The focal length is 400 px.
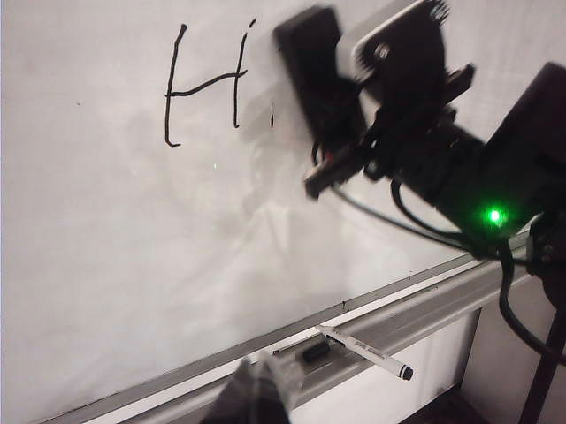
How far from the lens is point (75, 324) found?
333 mm

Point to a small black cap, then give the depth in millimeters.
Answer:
[314,352], 486 millimeters

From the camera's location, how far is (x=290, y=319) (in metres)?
0.48

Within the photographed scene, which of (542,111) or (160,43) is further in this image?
(160,43)

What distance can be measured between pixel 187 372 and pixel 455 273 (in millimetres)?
449

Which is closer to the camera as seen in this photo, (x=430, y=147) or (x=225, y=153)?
(x=430, y=147)

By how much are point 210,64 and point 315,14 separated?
96 mm

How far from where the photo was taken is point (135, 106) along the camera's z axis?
29.9 cm

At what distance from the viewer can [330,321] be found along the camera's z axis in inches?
20.18

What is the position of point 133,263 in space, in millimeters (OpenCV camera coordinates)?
(-133, 43, 343)

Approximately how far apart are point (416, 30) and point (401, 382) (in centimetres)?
133.8

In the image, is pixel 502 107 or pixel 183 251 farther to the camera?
pixel 502 107

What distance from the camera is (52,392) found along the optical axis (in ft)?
1.12

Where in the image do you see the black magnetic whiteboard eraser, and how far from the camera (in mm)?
(309, 66), 341 mm

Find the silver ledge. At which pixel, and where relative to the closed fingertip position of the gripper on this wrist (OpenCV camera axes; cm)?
(416, 309), offset (18.5, 9.8, 47.0)

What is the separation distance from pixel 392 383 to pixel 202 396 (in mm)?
1065

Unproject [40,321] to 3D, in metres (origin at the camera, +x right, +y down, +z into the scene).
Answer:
(-0.196, 0.085, 0.315)

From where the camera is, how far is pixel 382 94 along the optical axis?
263 millimetres

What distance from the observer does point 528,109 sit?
9.32 inches

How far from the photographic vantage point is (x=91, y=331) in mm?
343

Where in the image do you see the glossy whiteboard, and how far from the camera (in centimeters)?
[107, 256], 32.8 centimeters
